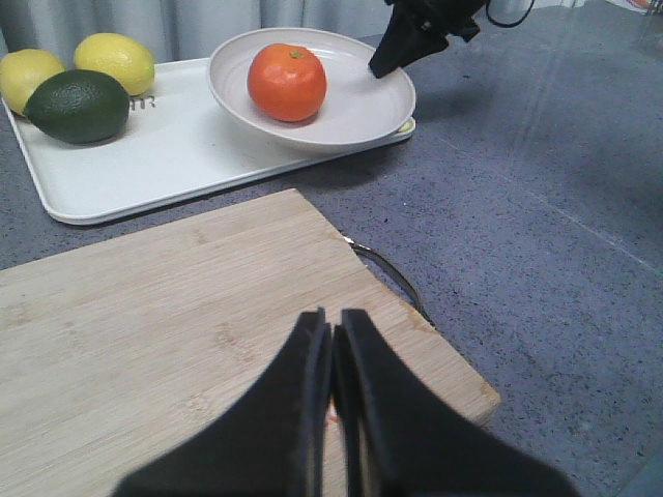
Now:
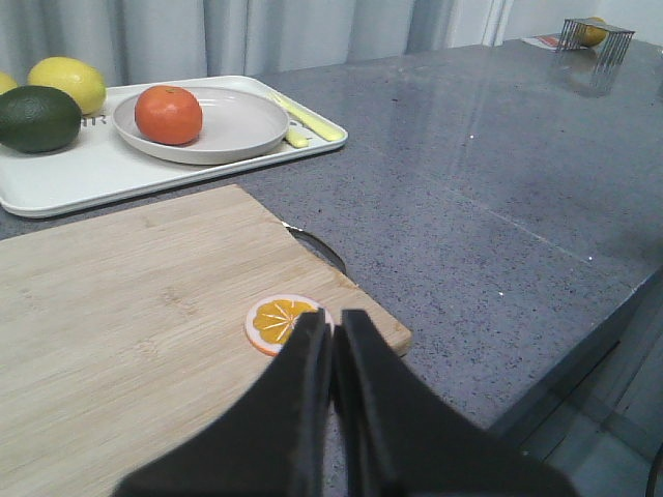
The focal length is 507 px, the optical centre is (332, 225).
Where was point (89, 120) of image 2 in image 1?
[138, 102]
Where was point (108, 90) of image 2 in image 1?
[157, 67]
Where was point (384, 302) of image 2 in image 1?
[464, 346]
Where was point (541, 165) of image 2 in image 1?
[637, 163]
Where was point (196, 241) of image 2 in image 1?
[252, 263]
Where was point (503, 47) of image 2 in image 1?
[585, 8]
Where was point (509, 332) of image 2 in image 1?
[611, 392]
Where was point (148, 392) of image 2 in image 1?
hidden
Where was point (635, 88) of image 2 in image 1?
out of view
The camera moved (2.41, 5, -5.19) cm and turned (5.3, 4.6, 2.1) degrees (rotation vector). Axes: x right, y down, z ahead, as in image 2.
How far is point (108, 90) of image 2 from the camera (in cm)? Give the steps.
Same point in image 1: (157, 67)
Lens distortion: small
Without the rotation = (157, 67) rotated by (-5.3, -4.6, -2.1) degrees = (110, 120)
Parallax in y = 120 − 90 = 30 px
Pixels from centre = 120 − 225 = -105 px
Depth = (focal length × move down − pixels from centre × move ahead) ÷ parallax = (507 × 5 − (-105) × (-5.19)) ÷ 30 = (2535 − 544.95) ÷ 30 = 1990.05 ÷ 30 = 66.3 cm
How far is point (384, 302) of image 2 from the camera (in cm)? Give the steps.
Same point in image 1: (464, 346)
Lens distortion: small
Without the rotation = (464, 346) rotated by (-5.3, -4.6, -2.1) degrees = (429, 390)
Parallax in y = 390 − 302 = 88 px
Pixels from centre = 390 − 225 = 165 px
Depth = (focal length × move down − pixels from centre × move ahead) ÷ parallax = (507 × 5 − 165 × (-5.19)) ÷ 88 = (2535 − (-856.35)) ÷ 88 = 3391.35 ÷ 88 = 38.5 cm
